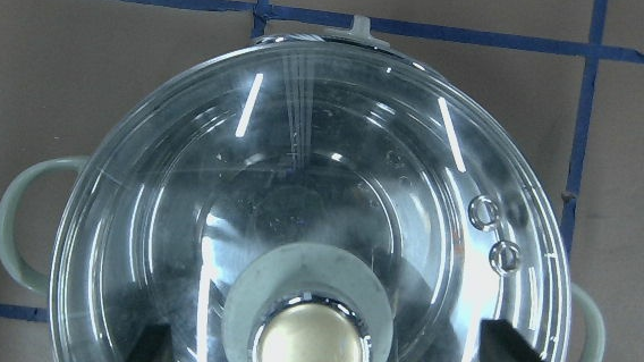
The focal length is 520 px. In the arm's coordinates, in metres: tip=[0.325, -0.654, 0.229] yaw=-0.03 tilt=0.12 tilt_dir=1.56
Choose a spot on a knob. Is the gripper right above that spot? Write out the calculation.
Knob: at (310, 354)
Where the gripper would land: (318, 310)
Offset right in the image ≈ -0.004 m
Offset up in the image ≈ -0.015 m
Image right, in the arm's axes = (cos(yaw), sin(yaw)) = (cos(-0.03), sin(-0.03)) = (1.000, -0.030)
Image up, in the arm's axes = (-sin(yaw), cos(yaw)) = (0.030, 1.000)
Move = offset right × image right + offset up × image up = -0.004 × (1.000, -0.030) + (-0.015) × (0.030, 1.000) = (-0.004, -0.015) m
Target = tip + move = (0.325, -0.654) + (-0.004, -0.015) = (0.321, -0.669) m
Length of the move = √((-0.004)² + (-0.015)²) = 0.016 m
Lined up (within 0.02 m)? 0.016 < 0.02, so yes
